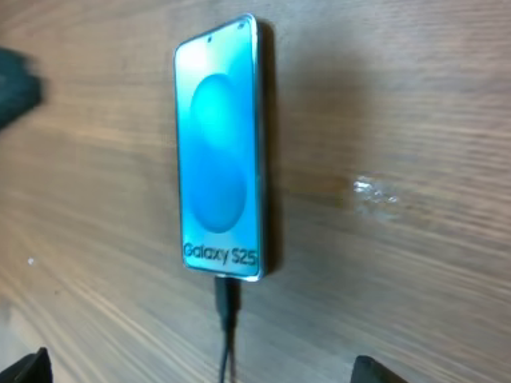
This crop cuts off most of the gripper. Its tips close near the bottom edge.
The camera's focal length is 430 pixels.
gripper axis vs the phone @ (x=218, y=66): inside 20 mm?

no

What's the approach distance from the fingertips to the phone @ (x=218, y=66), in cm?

19.2 cm

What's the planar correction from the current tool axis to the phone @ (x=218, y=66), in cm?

0.9 cm to the right / 4.7 cm up

